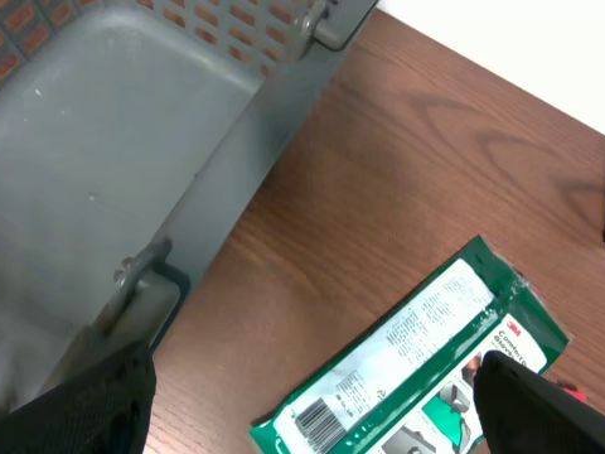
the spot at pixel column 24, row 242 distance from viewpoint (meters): 0.345
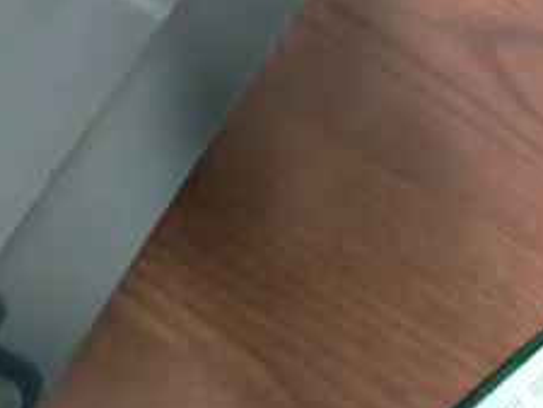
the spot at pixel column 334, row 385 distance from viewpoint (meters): 0.389
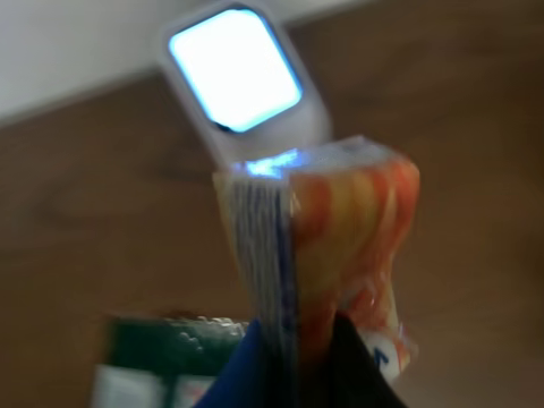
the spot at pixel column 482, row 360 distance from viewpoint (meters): 0.302
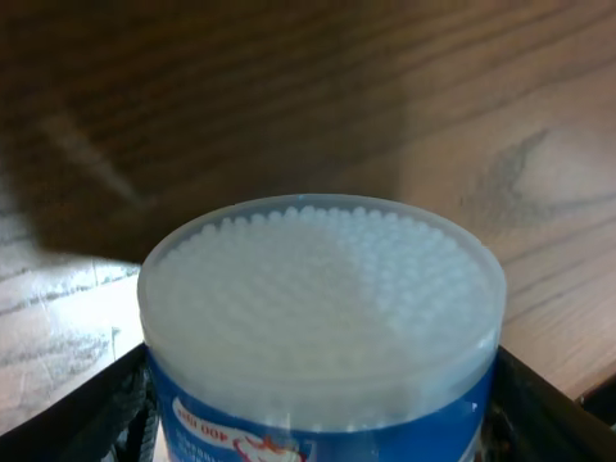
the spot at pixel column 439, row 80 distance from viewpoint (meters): 0.128
